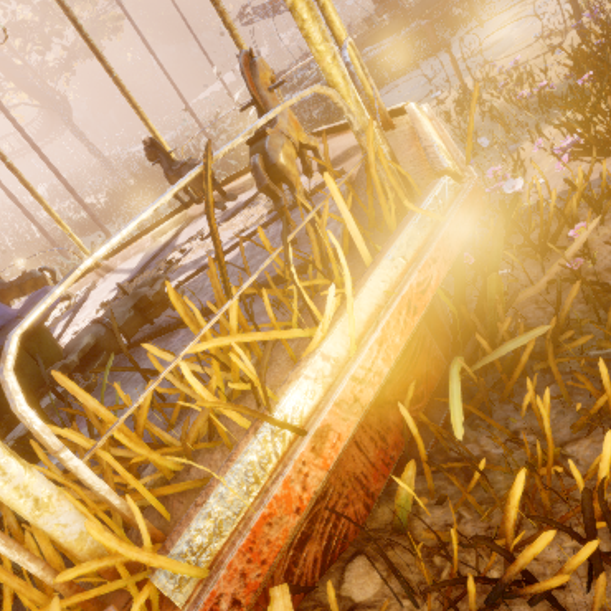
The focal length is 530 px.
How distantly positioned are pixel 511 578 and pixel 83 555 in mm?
1188

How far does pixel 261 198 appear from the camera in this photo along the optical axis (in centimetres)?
549

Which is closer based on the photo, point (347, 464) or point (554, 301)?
point (347, 464)

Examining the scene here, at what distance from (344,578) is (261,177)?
2.10 m

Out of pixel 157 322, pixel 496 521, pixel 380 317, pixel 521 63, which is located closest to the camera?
pixel 380 317

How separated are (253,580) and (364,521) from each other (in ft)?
3.46

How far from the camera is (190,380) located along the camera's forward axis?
1371 mm

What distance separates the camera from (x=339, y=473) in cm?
213

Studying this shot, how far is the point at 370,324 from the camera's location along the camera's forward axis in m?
1.80

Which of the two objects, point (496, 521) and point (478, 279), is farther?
point (478, 279)

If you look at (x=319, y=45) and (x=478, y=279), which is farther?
(x=478, y=279)

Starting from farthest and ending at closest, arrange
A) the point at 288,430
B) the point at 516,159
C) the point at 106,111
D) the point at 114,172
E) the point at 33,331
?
the point at 106,111 → the point at 114,172 → the point at 516,159 → the point at 33,331 → the point at 288,430

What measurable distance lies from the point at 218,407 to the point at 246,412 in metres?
0.08

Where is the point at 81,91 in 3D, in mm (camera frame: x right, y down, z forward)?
(-29975, -28041, 77894)

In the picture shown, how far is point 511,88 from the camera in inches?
343

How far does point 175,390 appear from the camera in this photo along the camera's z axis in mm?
2165

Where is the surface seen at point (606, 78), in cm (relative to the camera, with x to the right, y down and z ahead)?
(316, -232, 579)

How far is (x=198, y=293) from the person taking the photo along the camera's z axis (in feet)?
12.9

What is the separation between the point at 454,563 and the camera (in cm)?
164

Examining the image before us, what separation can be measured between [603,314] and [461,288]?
2.52 feet

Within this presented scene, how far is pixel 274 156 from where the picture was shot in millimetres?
3103

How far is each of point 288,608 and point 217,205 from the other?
494 cm

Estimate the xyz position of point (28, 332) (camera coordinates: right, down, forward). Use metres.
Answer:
(-2.00, 0.23, 3.95)
